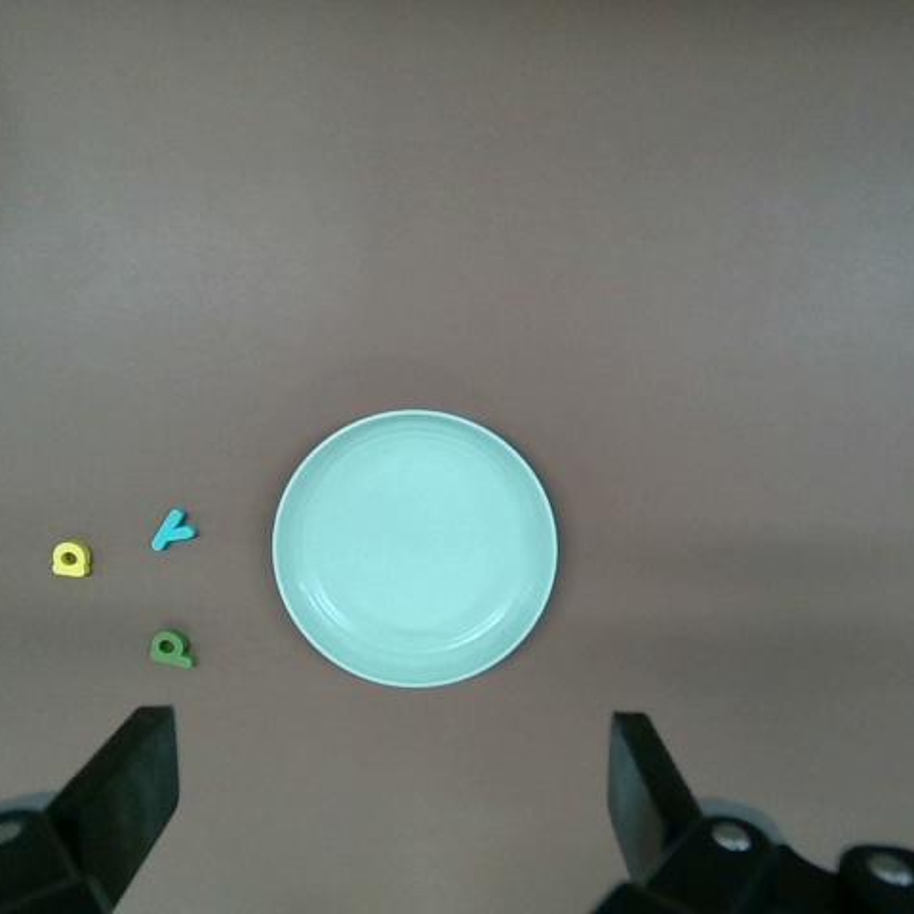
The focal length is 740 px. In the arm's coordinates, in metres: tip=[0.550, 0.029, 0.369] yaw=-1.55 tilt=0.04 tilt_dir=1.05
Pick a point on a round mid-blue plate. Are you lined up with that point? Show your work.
Round mid-blue plate: at (416, 534)
Going straight down, the gripper lands at: (445, 494)
Error right in the image ≈ -0.022 m
Error up in the image ≈ -0.029 m
Image right, in the arm's axes = (cos(yaw), sin(yaw)) = (cos(-1.55), sin(-1.55)) = (0.021, -1.000)
Image up, in the arm's axes = (-sin(yaw), cos(yaw)) = (1.000, 0.021)
Move = error right · image right + error up · image up = -0.022 · (0.021, -1.000) + (-0.029) · (1.000, 0.021) = (-0.029, 0.021) m
New position = tip + move = (0.550, 0.029) + (-0.029, 0.021) = (0.521, 0.050) m
Distance to move = √((-0.029)² + 0.021²) = 0.036 m
Lined up (within 0.02 m)? 0.036 ≥ 0.02, so no
